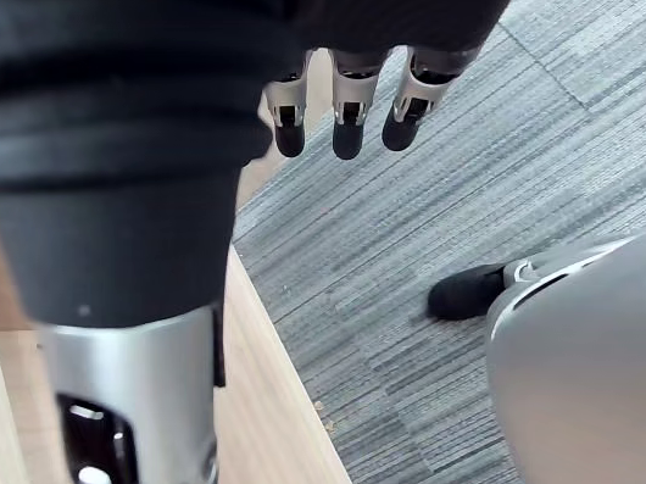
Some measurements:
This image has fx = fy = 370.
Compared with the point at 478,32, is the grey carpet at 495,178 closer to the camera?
No
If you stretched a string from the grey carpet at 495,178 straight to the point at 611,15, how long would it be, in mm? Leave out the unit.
311
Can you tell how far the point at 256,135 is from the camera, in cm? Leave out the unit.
6.2
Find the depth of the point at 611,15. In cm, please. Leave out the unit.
59.8
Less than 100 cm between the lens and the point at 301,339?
Yes
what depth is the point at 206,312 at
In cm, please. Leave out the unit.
6.6
